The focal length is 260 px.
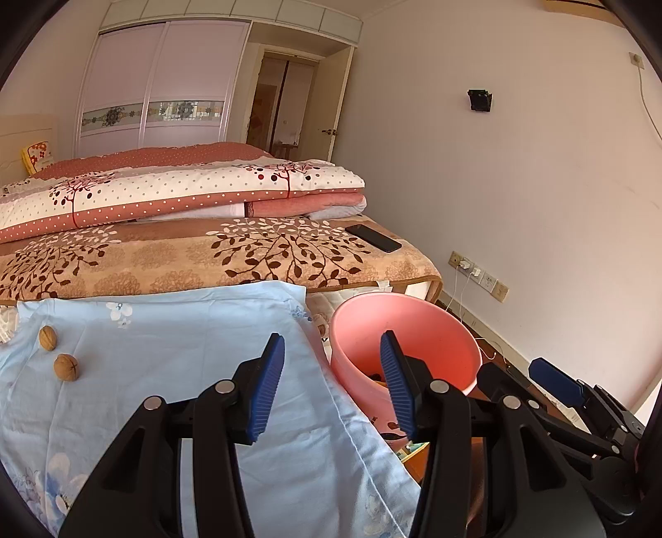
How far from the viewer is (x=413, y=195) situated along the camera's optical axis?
164.0 centimetres

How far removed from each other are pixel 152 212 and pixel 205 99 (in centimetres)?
211.9

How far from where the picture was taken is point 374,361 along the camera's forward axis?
467 mm

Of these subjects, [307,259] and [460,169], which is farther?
[460,169]

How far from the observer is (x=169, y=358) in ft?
0.82

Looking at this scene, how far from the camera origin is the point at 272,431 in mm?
208

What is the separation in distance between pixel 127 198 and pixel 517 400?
0.71 m

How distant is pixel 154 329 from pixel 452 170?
158.5 cm

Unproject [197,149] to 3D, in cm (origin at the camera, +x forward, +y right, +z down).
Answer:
(125.4, -80.8, -74.5)

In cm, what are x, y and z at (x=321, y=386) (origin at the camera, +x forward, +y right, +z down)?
(26.2, -1.2, 12.5)

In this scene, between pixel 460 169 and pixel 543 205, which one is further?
pixel 460 169

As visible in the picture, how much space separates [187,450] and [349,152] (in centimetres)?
250.3

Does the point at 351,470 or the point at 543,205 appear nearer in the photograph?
the point at 351,470

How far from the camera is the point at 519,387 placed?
0.10 m

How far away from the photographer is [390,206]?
6.092ft

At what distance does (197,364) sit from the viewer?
0.26 m

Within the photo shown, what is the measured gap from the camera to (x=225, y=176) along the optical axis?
55.5 cm

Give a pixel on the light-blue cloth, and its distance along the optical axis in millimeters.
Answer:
[173,351], 262 millimeters
